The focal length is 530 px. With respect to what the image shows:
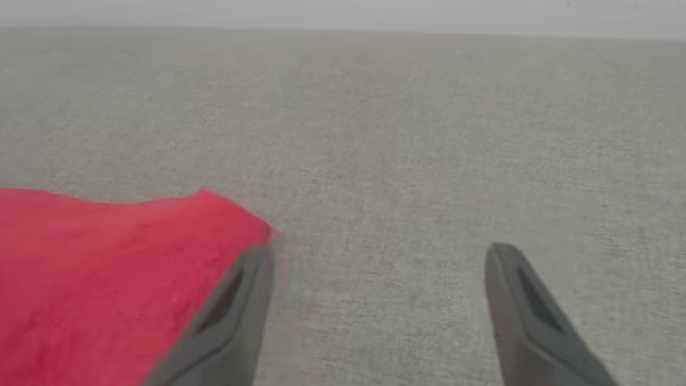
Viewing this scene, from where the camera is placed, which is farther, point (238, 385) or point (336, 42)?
point (336, 42)

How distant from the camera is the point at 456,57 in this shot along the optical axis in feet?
1.22

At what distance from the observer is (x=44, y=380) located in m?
0.18

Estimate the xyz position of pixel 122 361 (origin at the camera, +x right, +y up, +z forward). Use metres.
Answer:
(-0.073, -0.056, 0.181)

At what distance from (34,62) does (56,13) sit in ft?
0.90

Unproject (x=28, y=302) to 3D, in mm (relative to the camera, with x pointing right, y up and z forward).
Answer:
(-112, -39, 193)

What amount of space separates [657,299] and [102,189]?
0.28 meters

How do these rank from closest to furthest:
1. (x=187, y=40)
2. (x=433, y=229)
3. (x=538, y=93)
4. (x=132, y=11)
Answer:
(x=433, y=229), (x=538, y=93), (x=187, y=40), (x=132, y=11)

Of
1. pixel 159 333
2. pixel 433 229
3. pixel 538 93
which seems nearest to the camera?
pixel 159 333

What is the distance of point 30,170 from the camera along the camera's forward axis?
1.037 ft

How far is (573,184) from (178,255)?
0.19 m

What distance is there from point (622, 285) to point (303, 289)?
135 millimetres

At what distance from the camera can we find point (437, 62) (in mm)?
366

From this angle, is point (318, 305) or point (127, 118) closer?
point (318, 305)

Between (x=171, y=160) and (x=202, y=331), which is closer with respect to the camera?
(x=202, y=331)

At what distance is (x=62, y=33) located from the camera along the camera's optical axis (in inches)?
19.24

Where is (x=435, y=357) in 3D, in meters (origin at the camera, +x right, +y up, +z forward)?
(0.036, -0.064, 0.205)

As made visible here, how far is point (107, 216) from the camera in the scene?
0.24m

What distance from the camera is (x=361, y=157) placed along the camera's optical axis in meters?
0.29

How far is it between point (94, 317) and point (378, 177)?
0.478 feet

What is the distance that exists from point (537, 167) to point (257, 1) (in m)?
0.43

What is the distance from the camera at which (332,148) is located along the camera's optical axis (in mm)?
297

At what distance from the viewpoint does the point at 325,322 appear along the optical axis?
8.70 inches
